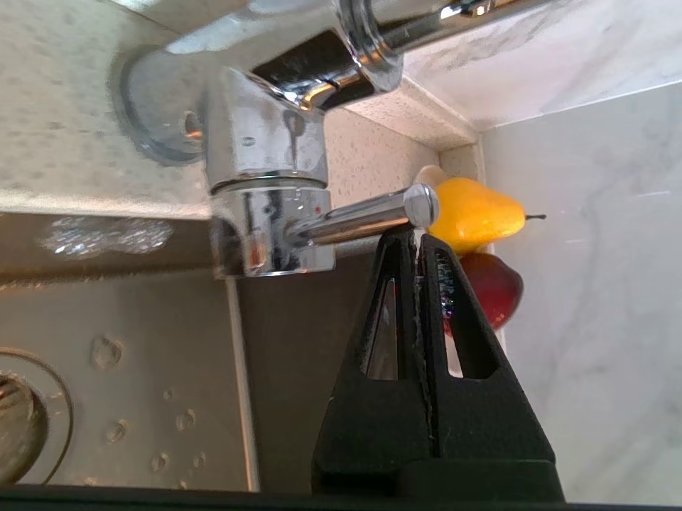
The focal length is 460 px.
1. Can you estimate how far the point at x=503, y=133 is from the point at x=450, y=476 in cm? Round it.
49 cm
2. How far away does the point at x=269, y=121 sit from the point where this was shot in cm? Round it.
17 cm
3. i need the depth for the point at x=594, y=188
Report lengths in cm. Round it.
45 cm
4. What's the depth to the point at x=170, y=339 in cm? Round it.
47 cm
